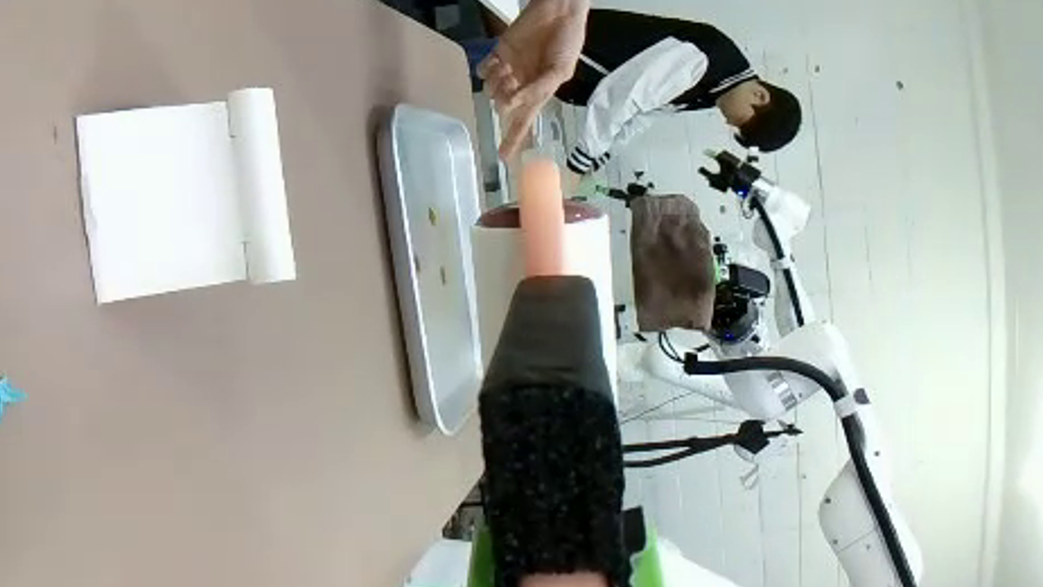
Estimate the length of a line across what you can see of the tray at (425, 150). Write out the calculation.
Real size ~ 36.9 cm
Edges: (422, 112), (451, 433)
Apparent size = sqrt((451 - 422)**2 + (433 - 112)**2) = 322 px
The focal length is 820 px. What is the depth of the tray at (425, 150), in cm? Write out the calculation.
Distance = focal length * real size / apparent size = 820 * 36.9 / 322 = 94.0 cm
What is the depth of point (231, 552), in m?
0.504
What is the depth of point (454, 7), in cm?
348.4
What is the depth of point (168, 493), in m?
0.449
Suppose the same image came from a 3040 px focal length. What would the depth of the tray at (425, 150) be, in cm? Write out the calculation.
Distance = focal length * real size / apparent size = 3040 * 36.9 / 322 = 348.4 cm
